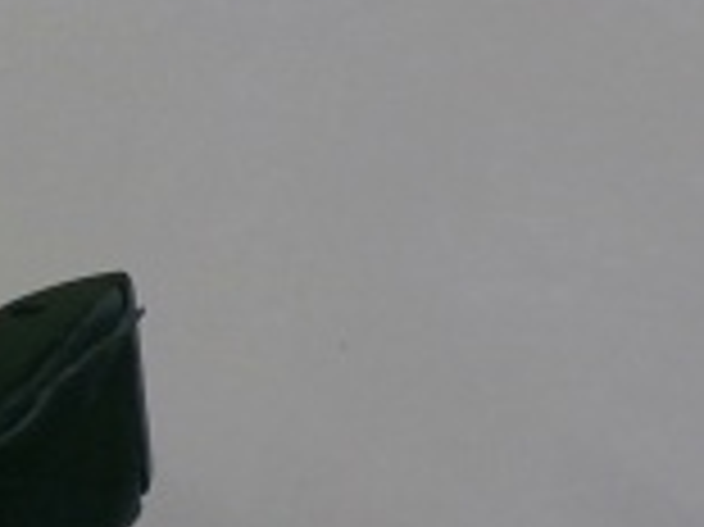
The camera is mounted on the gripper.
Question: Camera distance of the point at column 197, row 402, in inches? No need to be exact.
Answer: 8 in

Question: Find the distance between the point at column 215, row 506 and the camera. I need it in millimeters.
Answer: 179 mm

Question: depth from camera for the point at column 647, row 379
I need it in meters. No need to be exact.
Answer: 0.20 m

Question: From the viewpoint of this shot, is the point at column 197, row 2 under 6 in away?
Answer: no

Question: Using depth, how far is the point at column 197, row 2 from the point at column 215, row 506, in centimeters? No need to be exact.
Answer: 19 cm

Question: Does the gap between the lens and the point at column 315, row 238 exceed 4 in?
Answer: yes

